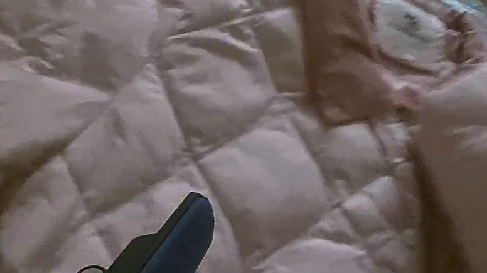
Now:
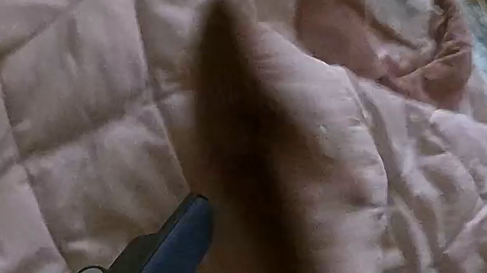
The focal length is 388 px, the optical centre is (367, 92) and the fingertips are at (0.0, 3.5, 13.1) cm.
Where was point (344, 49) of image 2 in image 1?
[358, 89]
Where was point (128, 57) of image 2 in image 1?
[166, 131]
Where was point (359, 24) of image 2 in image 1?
[370, 64]
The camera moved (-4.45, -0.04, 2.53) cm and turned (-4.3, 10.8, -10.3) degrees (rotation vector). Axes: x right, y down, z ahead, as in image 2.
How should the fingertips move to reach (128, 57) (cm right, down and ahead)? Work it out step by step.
Same point in image 1: (166, 131)
Lens distortion: noticeable, but triangulation still works here
Without the rotation = (166, 131) rotated by (4.3, -10.8, 10.3) degrees = (61, 57)
Parallax in x = 61 − 128 = -67 px
Pixels from centre = 61 − 367 = -306 px
Depth = (focal length × move right − pixels from centre × move ahead) / parallax = (388 × (-4.45) − (-306) × 2.53) / (-67) = (-1726.6 − (-774.18)) / (-67) = -952.42 / (-67) = 14.2 cm
Right of the camera ≈ -10.1 cm
Down from the camera ≈ -1.5 cm
From the fingertips = (right, down, depth) − fingertips = (-10.1, -1.5, 14.2) − (0.0, 3.5, 13.1) = (-10.1, -5.0, 1.1) cm
Is that point where the fingertips would close? no
